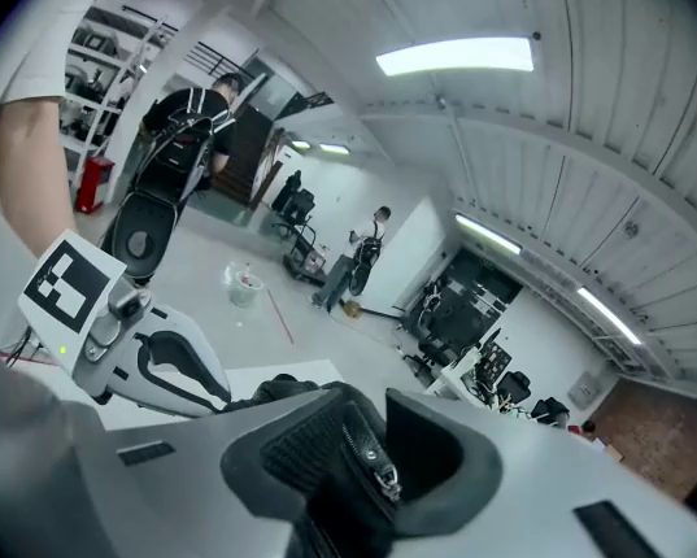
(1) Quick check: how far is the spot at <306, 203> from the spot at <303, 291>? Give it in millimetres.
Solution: 1940
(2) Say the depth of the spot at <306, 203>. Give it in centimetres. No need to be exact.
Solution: 384
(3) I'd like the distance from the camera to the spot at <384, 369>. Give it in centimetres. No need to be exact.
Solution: 240
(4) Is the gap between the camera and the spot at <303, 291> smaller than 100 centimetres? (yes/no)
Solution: No
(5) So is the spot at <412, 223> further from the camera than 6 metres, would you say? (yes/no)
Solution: No
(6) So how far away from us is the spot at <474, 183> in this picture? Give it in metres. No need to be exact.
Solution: 2.44
